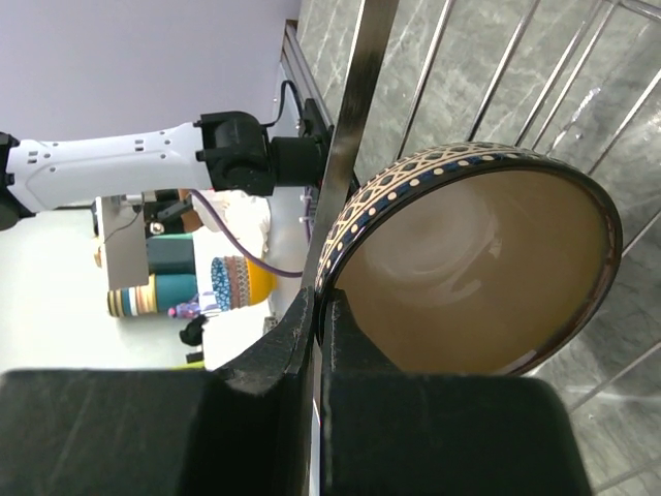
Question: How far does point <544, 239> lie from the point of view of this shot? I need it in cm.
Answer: 15.4 cm

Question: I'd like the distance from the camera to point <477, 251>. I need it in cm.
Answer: 16.5 cm

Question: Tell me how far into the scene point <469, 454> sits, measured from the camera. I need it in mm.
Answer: 31 mm

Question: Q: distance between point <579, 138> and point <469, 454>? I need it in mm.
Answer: 203 mm

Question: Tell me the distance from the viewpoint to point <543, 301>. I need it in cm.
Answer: 16.5 cm

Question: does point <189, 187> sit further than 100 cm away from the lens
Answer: No

